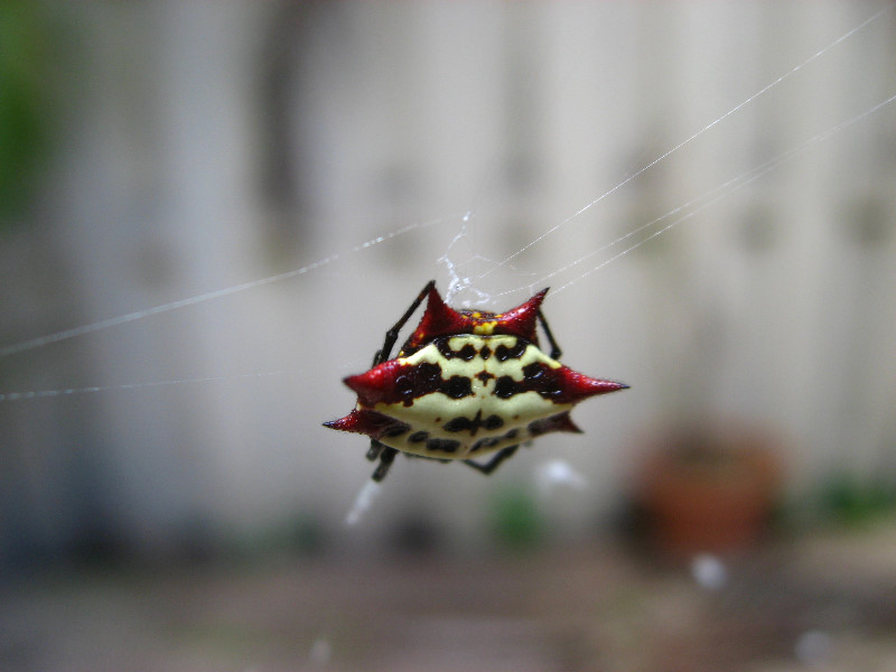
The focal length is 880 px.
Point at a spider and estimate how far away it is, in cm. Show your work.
Pixel: (465, 385)
Edge pixels: (324, 423), (626, 385)
Size in pixels = sqrt((626 - 324)^2 + (423 - 385)^2) = 304 px
Physical size ≈ 1.2 cm
Distance from the camera = focal length * physical size / size in pixels = 880 * 1.2 / 304 = 3.5 cm
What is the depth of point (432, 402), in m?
0.034
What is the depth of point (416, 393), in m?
0.034
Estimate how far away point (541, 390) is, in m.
0.035
